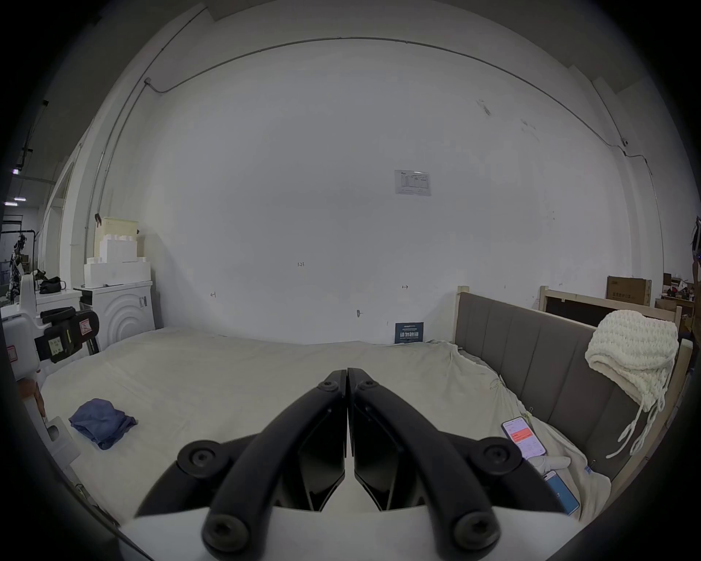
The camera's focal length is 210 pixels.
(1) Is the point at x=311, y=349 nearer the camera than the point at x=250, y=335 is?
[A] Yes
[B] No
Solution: [A] Yes
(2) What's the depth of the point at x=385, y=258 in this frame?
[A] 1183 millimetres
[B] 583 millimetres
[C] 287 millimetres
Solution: [A] 1183 millimetres
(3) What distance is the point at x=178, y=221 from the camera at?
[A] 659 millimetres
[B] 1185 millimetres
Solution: [B] 1185 millimetres
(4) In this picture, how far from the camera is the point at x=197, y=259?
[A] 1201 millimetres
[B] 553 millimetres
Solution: [A] 1201 millimetres
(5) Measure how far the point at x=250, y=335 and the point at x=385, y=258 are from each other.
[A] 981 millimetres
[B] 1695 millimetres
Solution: [A] 981 millimetres
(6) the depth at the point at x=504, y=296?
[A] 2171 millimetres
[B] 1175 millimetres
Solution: [B] 1175 millimetres
